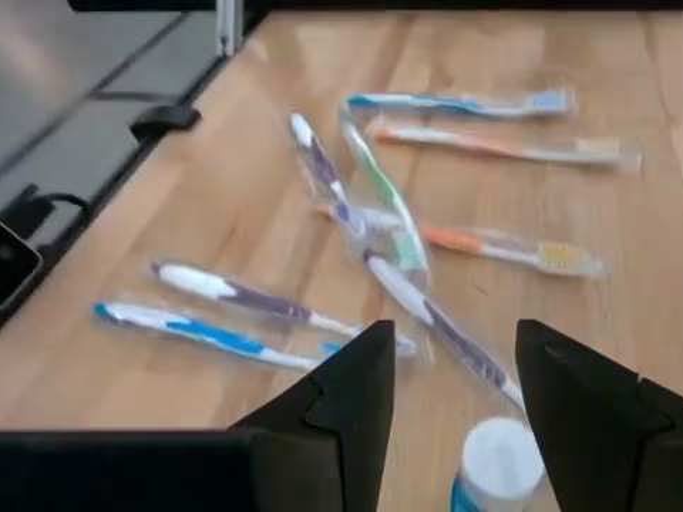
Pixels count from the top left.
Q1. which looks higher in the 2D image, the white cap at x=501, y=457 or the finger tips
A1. The finger tips are higher in the 2D image.

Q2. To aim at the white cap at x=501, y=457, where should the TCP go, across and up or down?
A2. Roughly 0.015 metres to the right and 0.041 metres down.

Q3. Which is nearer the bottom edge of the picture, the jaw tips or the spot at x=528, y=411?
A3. The spot at x=528, y=411 is nearer the bottom of the picture than the jaw tips.

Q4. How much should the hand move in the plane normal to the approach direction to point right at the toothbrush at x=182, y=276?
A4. The alignment correction needed for the toothbrush at x=182, y=276 in the gripper's own frame is 0.152 metres to the left and 0.055 metres down.

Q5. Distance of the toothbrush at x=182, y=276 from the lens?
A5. Roughly 0.283 metres.

